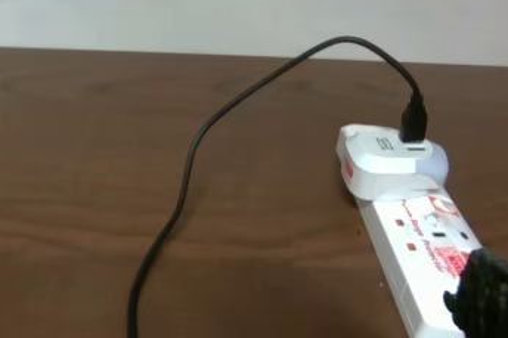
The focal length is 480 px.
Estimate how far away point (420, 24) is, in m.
0.59
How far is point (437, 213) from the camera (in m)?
0.32
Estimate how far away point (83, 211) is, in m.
0.35
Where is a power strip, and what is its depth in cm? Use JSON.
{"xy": [423, 236], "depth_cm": 30.2}
